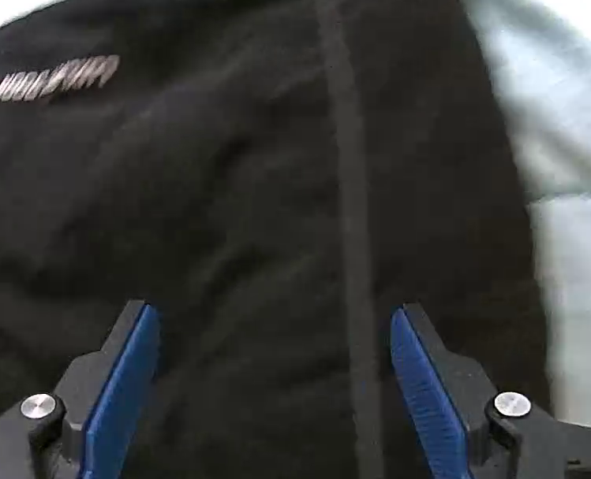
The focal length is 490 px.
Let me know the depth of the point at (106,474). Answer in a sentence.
The point at (106,474) is at a depth of 2.8 inches.
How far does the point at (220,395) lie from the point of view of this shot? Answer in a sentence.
The estimated depth of the point at (220,395) from the camera is 7.1 inches.
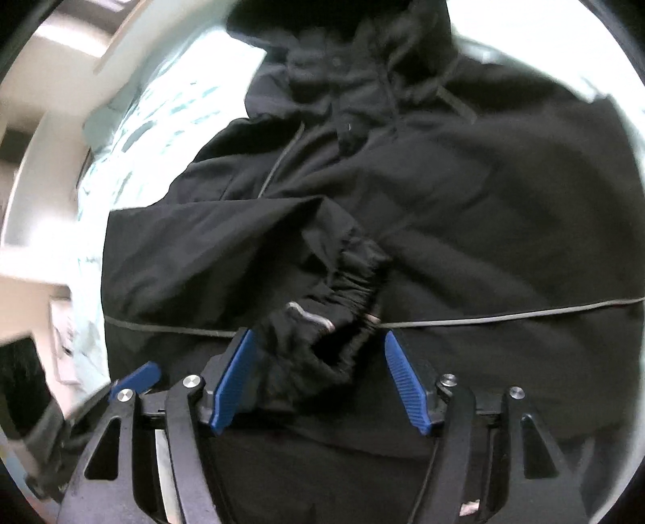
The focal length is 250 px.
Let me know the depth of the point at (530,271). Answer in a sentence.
The point at (530,271) is at a depth of 3.9 inches.
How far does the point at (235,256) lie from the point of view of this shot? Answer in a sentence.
The estimated depth of the point at (235,256) from the camera is 5.6 inches.
